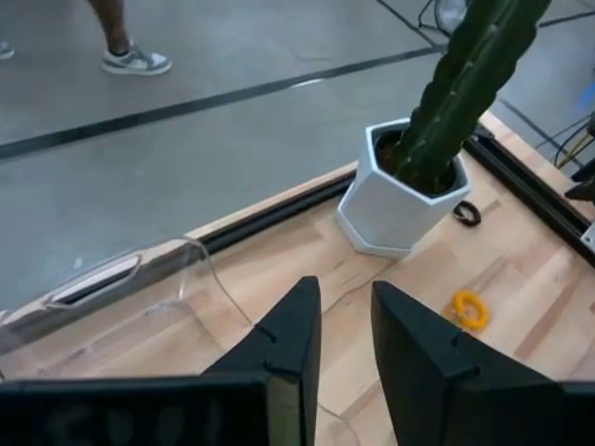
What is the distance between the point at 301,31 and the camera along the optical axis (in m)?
2.641

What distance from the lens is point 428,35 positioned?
310.7cm

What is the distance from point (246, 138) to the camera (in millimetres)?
1913

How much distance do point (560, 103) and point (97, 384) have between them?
3.691 meters

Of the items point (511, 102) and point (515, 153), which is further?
point (511, 102)

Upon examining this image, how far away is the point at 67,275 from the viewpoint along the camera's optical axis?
1.320 m

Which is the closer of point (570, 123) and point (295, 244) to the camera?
point (295, 244)

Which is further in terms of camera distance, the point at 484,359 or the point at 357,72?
the point at 357,72

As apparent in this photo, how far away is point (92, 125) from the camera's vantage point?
1.723m

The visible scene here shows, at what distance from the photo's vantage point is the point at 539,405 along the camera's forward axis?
40 mm

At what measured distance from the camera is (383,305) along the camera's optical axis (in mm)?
90

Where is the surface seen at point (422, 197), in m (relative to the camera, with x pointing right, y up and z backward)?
(0.137, 0.028, -0.437)

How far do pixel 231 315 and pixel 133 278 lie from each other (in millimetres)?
119

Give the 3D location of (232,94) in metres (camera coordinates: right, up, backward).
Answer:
(-0.331, 0.657, -2.074)

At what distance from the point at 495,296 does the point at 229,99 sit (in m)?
1.773

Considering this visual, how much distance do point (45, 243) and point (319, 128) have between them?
132.7cm

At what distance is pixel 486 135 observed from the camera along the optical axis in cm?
77.4

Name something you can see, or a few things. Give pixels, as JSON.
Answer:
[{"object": "black ring", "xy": [467, 213]}]
